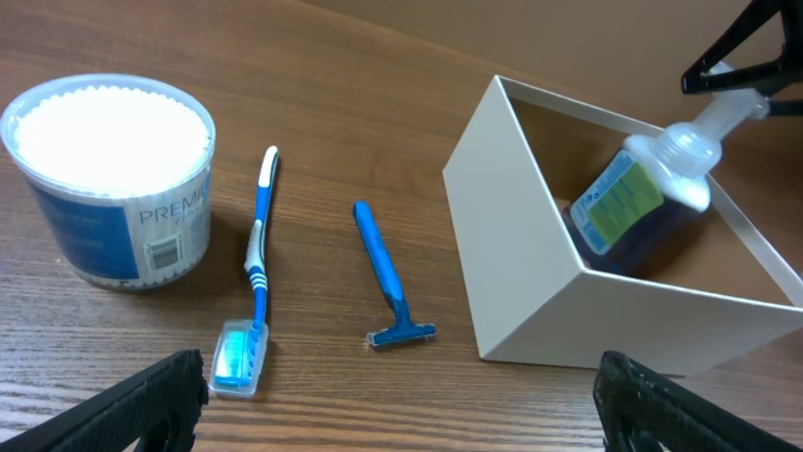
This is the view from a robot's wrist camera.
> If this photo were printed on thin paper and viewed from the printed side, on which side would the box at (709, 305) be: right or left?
right
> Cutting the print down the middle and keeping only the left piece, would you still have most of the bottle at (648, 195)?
no
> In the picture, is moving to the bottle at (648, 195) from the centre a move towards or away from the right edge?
towards
